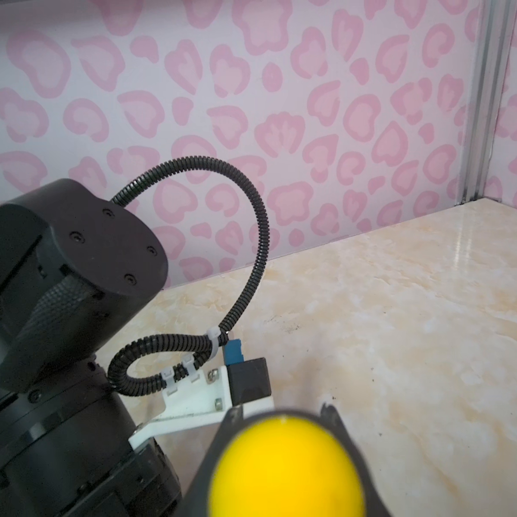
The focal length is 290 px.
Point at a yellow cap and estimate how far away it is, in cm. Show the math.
Pixel: (285, 471)
Opposite edges: (216, 466), (353, 466)
Apparent size = 353 − 216 = 137 px
Real size ≈ 3.3 cm
Distance = focal length × real size ÷ apparent size = 290 × 3.3 ÷ 137 = 7.0 cm
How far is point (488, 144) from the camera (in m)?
0.550
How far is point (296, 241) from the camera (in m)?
0.586
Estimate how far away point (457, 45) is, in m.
0.494
